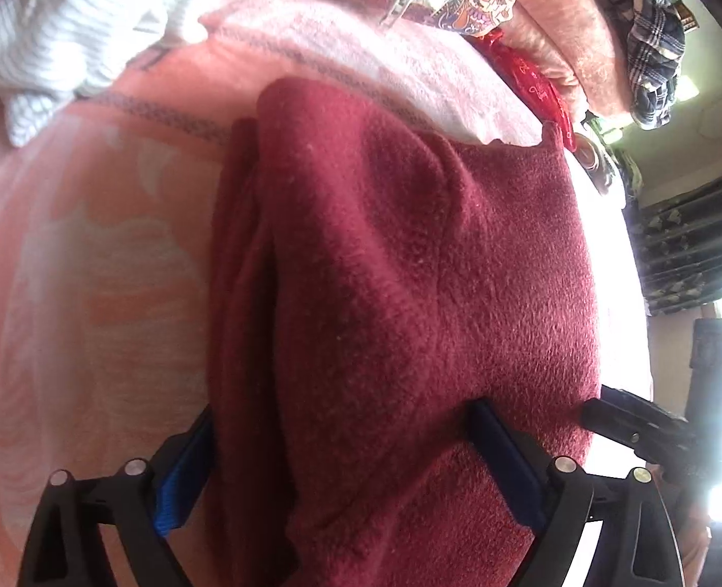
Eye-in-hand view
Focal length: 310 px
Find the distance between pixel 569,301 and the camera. 15 centimeters
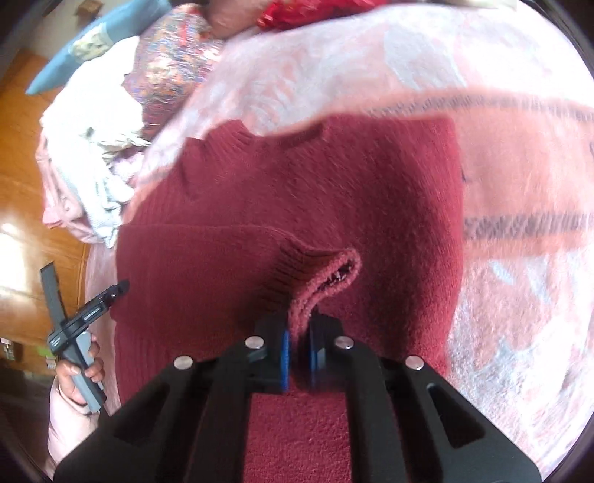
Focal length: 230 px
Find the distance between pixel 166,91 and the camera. 29 centimeters
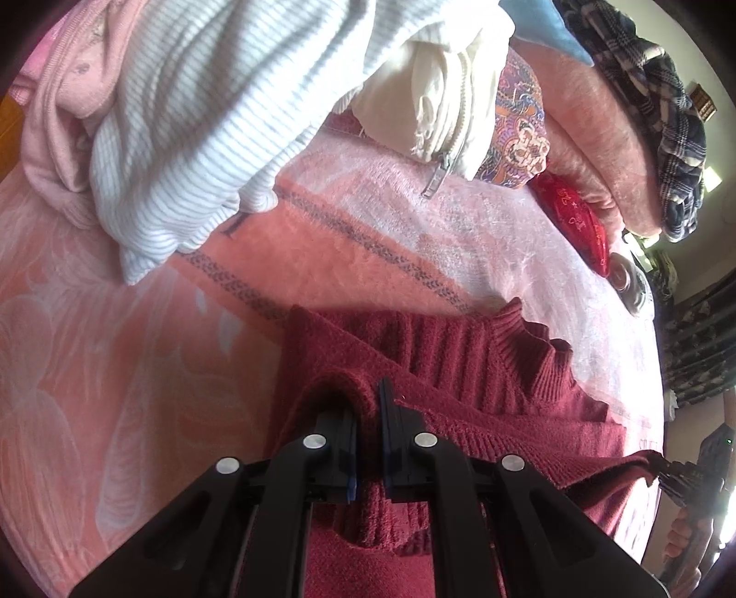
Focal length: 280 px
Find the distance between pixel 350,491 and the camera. 7 centimeters
